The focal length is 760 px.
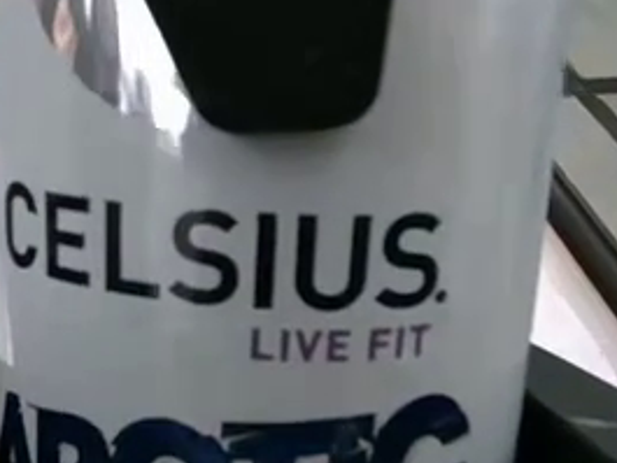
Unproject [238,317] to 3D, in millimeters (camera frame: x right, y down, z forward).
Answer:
(-6, 7, 60)

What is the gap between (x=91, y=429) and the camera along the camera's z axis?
0.06 metres

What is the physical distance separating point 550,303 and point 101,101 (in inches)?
19.23

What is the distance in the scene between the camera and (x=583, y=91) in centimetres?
220.7

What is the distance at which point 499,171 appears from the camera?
0.07 m

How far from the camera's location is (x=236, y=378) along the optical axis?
0.06 meters

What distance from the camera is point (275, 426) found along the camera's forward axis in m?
0.06

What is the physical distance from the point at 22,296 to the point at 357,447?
32mm

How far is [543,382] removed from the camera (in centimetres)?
8.6

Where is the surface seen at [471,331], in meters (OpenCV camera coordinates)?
(0.013, 0.009, 0.069)

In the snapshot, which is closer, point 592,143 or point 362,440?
point 362,440

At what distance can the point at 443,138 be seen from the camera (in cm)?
6.3

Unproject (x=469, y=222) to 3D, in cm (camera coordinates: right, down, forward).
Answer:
(1.3, -0.1, 6.6)

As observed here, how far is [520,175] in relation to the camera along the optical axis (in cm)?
6.9

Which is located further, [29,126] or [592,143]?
[592,143]

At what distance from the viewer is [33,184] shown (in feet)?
0.20

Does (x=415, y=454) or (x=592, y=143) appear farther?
(x=592, y=143)

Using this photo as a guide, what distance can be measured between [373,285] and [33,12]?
36 millimetres

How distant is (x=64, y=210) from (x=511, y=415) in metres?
0.05

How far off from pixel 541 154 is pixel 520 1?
0.01 meters
